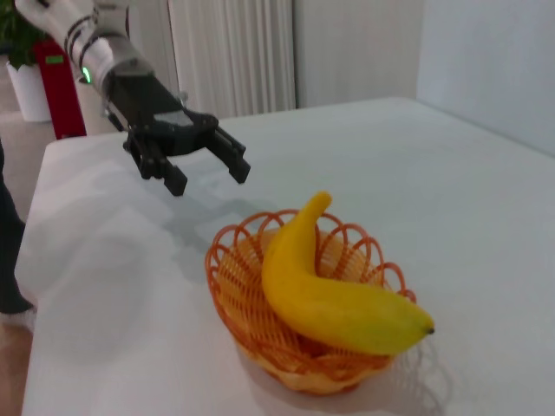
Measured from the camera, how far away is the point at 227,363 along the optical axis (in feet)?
1.11

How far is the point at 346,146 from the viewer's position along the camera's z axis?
70.8 centimetres

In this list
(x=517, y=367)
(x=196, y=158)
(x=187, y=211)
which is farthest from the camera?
(x=196, y=158)

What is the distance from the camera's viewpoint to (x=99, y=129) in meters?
2.27

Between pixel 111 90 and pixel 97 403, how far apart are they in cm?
28.9

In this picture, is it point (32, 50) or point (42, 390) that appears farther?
point (32, 50)

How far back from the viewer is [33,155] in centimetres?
250.6

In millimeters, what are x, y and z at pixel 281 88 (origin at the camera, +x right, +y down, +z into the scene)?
(-5, -348, 1517)

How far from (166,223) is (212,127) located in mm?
111

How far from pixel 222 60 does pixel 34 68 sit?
5.904ft

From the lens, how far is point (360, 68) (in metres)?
1.12

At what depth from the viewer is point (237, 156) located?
1.568ft

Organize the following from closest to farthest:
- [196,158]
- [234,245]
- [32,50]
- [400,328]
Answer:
[400,328] < [234,245] < [196,158] < [32,50]

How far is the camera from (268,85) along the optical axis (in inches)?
59.07

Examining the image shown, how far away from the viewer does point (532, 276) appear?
410 mm

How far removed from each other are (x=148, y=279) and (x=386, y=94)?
0.73 m

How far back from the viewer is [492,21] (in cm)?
70.8

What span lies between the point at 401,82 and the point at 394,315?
76.6 cm

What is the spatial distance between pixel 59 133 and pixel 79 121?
0.11 meters

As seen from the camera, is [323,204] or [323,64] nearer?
[323,204]

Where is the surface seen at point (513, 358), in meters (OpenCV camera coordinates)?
(0.144, 0.093, 0.331)

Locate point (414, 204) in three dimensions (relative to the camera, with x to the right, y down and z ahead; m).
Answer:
(0.133, -0.004, 0.535)

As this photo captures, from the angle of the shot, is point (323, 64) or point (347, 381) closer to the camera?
point (347, 381)
